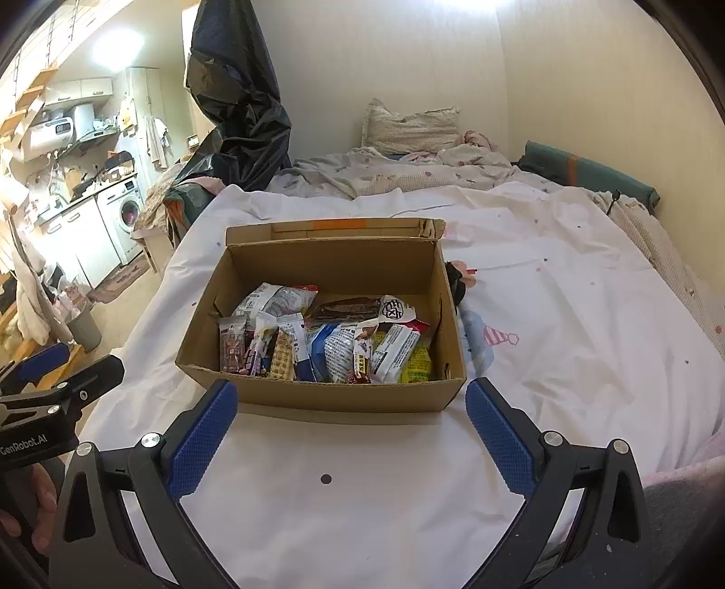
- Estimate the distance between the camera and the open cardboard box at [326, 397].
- Approx. 245 millimetres.
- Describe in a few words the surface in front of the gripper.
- A bed-like surface with a white sheet
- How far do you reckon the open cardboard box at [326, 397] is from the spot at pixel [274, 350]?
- Approx. 85 millimetres.
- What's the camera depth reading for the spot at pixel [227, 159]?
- Approx. 707 millimetres.
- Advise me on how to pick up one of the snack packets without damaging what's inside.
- Pinch the packet gently by its sealed edge and lift it slowly so the contents aren't crushed.
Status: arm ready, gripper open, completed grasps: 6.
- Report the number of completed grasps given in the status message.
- The status message reports 6 completed grasps.
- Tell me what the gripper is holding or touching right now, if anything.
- The gripper isn't holding anything; its jaws are open and empty.
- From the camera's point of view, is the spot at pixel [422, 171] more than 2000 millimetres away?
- No.
